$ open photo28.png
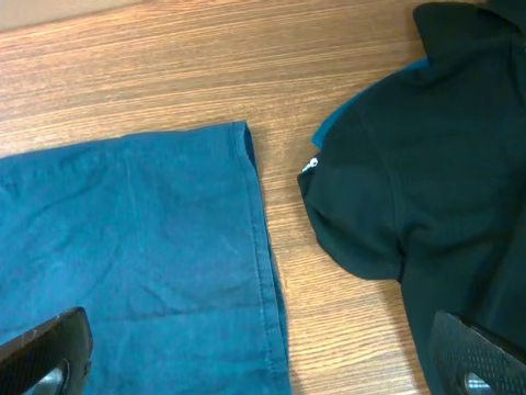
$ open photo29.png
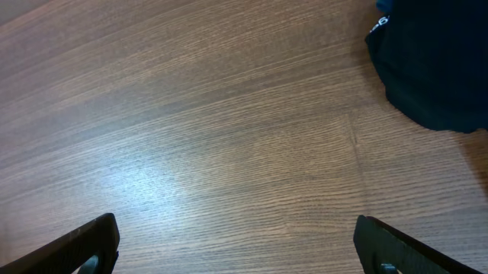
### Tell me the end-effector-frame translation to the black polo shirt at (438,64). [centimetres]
15.9 right, 4.2 up and 13.5 forward

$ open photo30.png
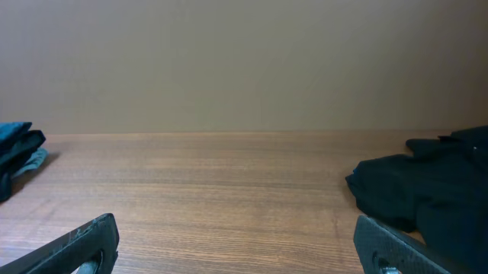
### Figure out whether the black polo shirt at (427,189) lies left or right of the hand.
right

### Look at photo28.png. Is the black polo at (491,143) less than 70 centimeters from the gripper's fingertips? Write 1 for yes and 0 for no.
1

